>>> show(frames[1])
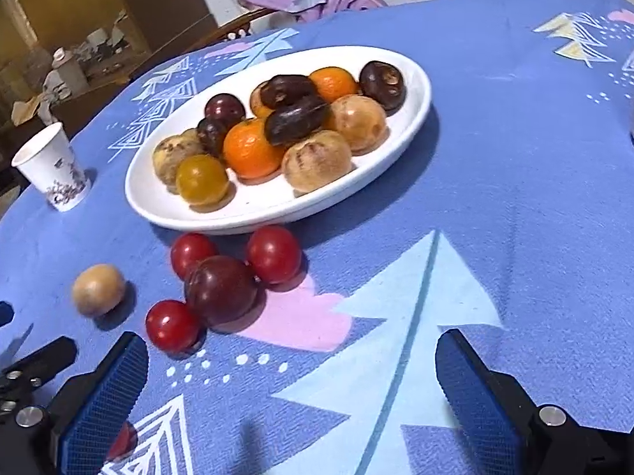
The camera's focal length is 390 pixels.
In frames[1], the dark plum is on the left.
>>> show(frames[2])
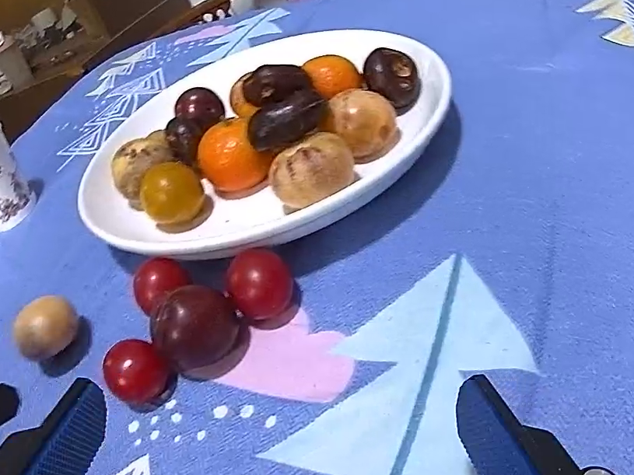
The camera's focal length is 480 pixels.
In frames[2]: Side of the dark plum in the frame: left.
